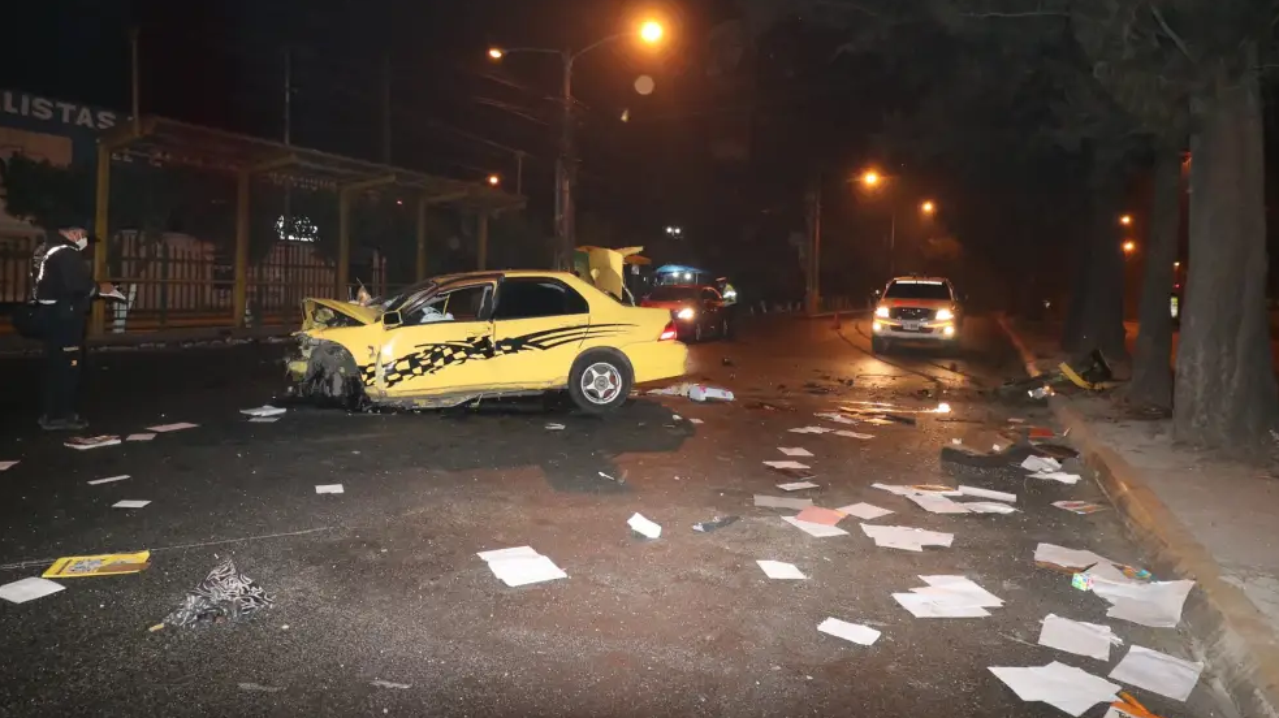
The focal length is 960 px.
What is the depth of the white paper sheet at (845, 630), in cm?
460.9
